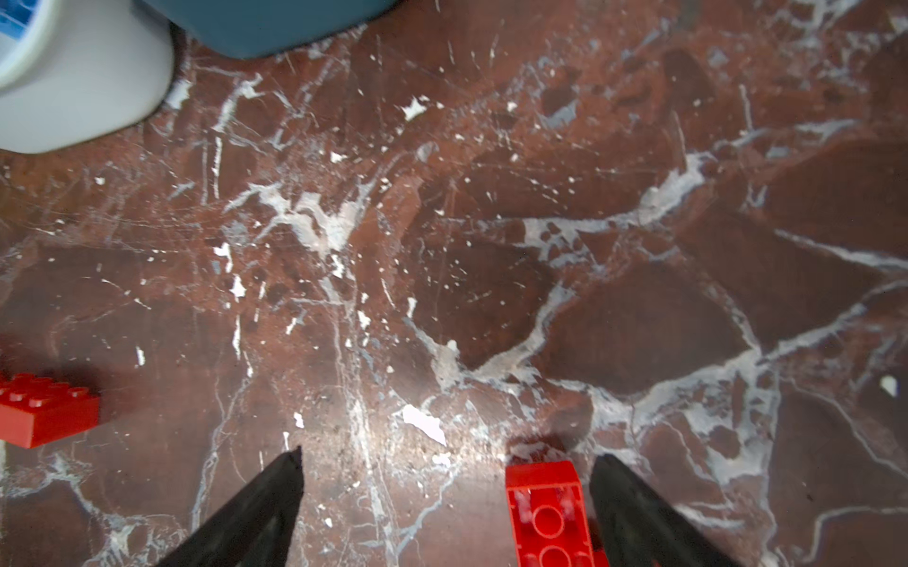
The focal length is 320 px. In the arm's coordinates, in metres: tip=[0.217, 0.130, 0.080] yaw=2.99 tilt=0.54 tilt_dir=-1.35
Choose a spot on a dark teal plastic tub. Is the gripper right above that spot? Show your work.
Dark teal plastic tub: pixel (244, 28)
Going straight down, the gripper lands at: (469, 394)
Error right in the picture ≈ -0.104 m
Error up in the picture ≈ 0.169 m
Picture right, in the arm's axes = (cos(yaw), sin(yaw)) = (cos(2.99), sin(2.99)) = (-0.989, 0.151)
Picture up, in the arm's axes = (-sin(yaw), cos(yaw)) = (-0.151, -0.989)
Move = error right × picture right + error up × picture up = -0.104 × (-0.989, 0.151) + 0.169 × (-0.151, -0.989) = (0.077, -0.183) m
Goal = tip + move = (0.217, 0.130) + (0.077, -0.183) = (0.294, -0.053) m
Length of the move = √(0.077² + (-0.183)²) = 0.199 m
Lined up (within 0.02 m)? 0.199 ≥ 0.02, so no
